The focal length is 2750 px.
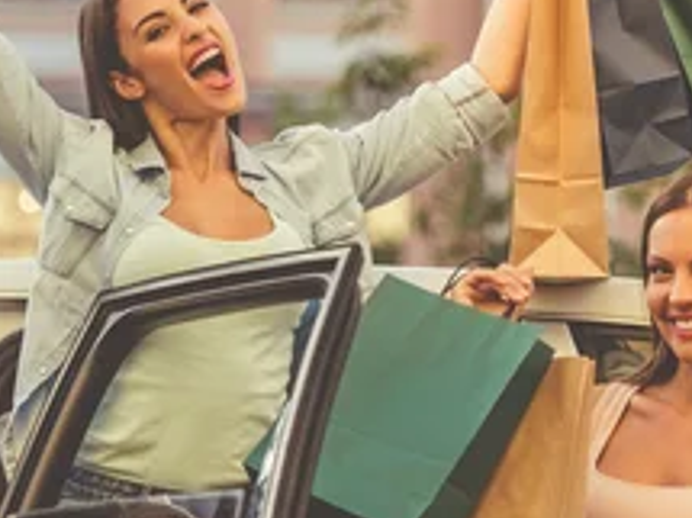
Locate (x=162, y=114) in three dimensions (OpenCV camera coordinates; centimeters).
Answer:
(-26, -21, 398)

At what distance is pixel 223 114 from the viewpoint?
396cm

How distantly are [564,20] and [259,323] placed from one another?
0.85 m

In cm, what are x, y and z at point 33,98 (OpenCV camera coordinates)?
(-45, -23, 395)

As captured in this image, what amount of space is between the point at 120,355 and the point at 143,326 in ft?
0.16

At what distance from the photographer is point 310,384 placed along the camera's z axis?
323 cm

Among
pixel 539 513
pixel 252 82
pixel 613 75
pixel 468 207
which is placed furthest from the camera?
pixel 252 82

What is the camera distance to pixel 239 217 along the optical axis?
155 inches

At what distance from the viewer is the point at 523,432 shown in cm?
350

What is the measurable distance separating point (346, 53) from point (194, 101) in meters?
18.4

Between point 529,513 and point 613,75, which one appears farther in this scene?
point 613,75

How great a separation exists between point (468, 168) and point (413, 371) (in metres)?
11.4

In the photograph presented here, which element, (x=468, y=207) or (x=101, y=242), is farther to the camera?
(x=468, y=207)

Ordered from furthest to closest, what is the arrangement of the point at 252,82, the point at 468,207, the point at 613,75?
the point at 252,82 → the point at 468,207 → the point at 613,75

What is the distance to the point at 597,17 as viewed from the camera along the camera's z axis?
4109 millimetres

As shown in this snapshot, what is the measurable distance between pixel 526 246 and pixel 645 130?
30cm

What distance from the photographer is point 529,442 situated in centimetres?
349

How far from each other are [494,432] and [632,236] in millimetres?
16176

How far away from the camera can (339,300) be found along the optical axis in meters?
3.26

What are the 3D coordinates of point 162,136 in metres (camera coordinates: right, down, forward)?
(-0.26, -0.18, 3.97)

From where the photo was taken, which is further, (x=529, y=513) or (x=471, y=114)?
(x=471, y=114)

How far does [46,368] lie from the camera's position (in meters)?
3.75

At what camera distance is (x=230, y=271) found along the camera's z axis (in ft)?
11.5
